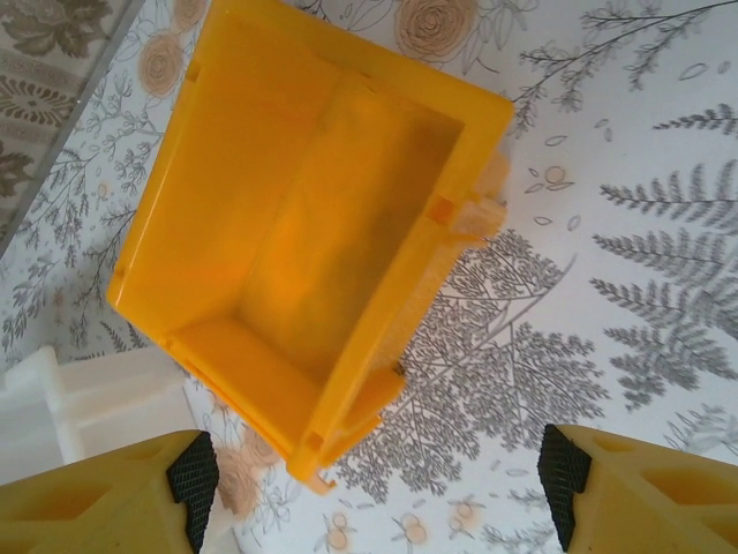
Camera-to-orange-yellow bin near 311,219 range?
239 millimetres or so.
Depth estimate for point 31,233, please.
I'd estimate 354 millimetres.
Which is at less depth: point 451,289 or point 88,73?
That's point 451,289.
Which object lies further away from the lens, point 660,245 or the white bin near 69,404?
Looks like the white bin near 69,404.
